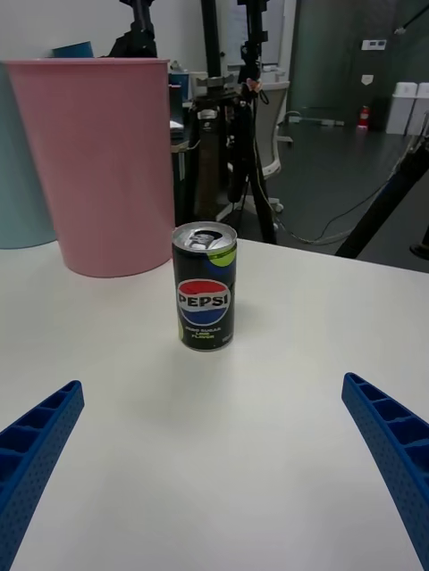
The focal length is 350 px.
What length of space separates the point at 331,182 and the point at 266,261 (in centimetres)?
341.3

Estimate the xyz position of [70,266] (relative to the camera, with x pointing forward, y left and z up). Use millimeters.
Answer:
(429, 173, 27)

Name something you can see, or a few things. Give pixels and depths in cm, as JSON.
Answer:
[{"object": "aluminum can", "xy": [205, 286], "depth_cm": 27.6}]

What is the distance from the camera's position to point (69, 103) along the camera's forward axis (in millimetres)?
310

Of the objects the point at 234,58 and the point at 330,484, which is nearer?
the point at 330,484

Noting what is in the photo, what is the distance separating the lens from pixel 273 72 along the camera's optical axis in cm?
402.5

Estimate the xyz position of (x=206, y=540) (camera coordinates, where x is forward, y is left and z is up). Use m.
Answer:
(0.190, 0.002, -0.139)

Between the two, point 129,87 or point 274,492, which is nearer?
point 274,492

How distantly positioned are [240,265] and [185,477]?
0.897ft

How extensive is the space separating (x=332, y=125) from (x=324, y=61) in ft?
3.41

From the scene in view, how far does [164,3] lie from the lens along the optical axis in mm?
2482

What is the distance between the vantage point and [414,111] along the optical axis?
17.913 feet

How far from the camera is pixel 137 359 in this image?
0.30 m

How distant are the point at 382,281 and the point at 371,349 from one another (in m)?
0.13

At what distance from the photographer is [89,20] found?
1918 millimetres

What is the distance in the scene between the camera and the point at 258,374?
29.2cm

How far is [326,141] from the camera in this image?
5.17 m

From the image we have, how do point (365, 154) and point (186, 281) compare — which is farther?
point (365, 154)
